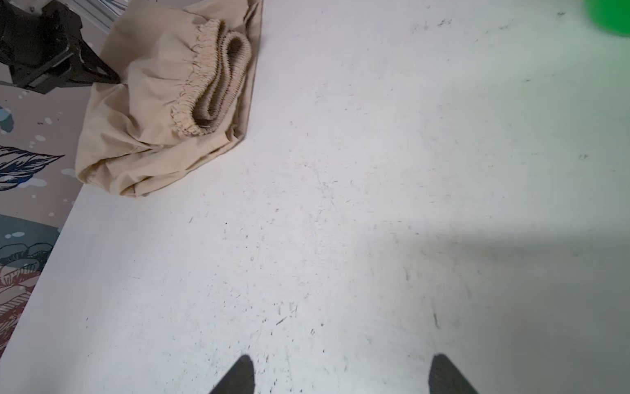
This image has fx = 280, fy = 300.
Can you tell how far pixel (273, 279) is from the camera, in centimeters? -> I'd say 24.2 cm.
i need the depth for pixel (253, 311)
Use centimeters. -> It's 24.1 cm away.
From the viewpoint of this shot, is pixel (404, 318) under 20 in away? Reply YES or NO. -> YES.
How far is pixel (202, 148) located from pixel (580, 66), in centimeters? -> Best guess: 38.2 cm.
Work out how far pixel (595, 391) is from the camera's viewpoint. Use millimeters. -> Its depth is about 109 mm.
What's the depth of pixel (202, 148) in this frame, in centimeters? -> I'd estimate 38.0 cm.
